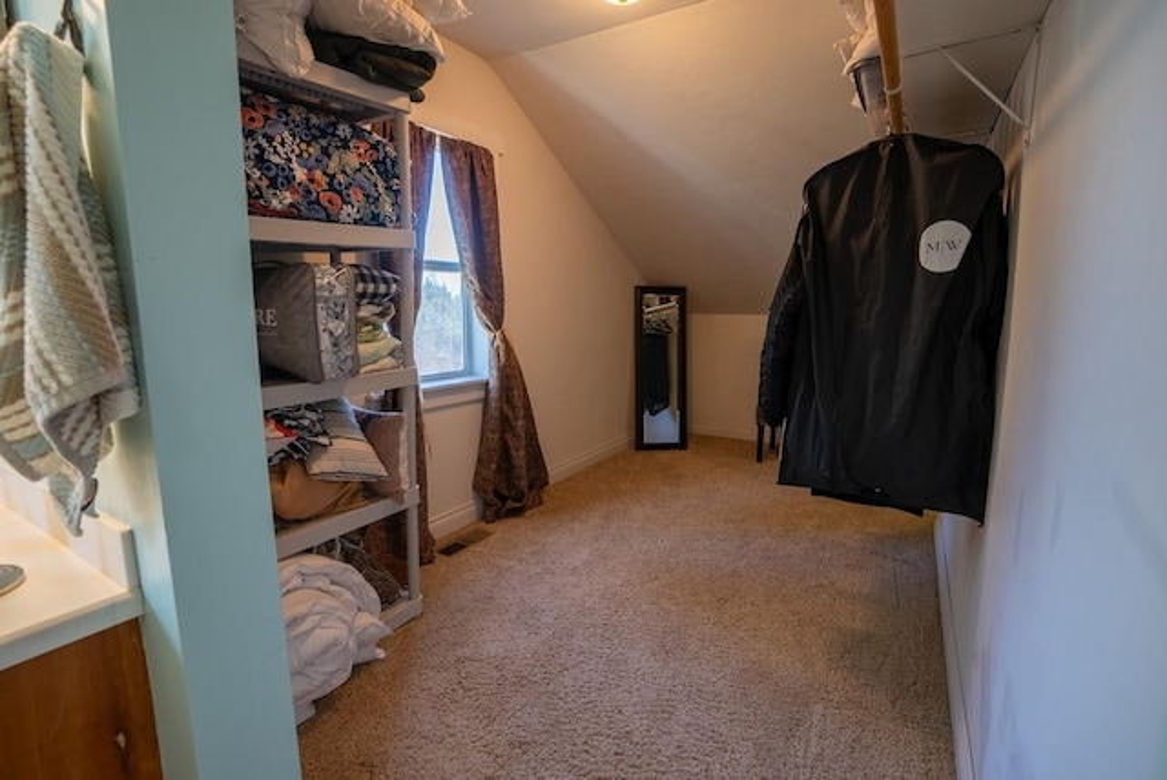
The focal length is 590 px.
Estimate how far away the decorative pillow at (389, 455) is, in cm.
211.5
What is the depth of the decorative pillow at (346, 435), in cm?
191.7
